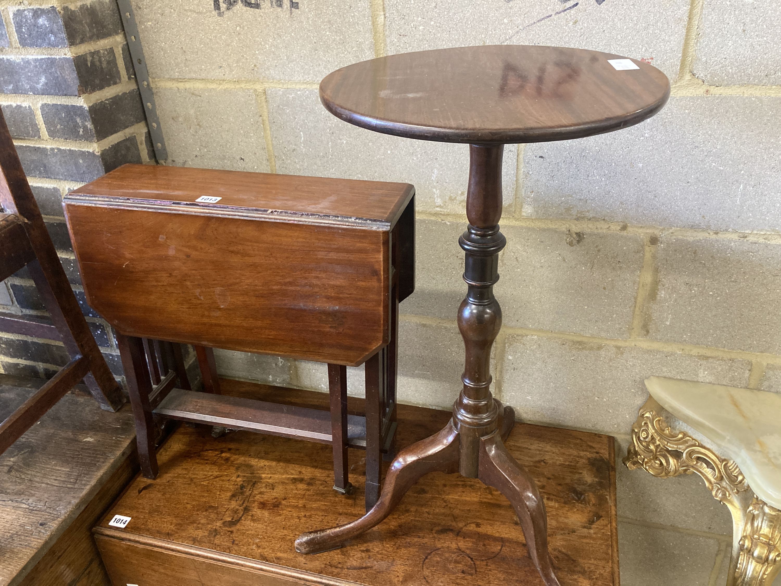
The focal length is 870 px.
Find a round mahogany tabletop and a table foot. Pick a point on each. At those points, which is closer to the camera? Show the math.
Round mahogany tabletop: pixel (496, 94), depth ≈ 119.1 cm
Table foot: pixel (392, 488), depth ≈ 154.6 cm
Comparison: 119.1 < 154.6
Closer: round mahogany tabletop
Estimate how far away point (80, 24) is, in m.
1.575
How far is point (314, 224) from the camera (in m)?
1.366
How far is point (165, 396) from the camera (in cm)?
175.9
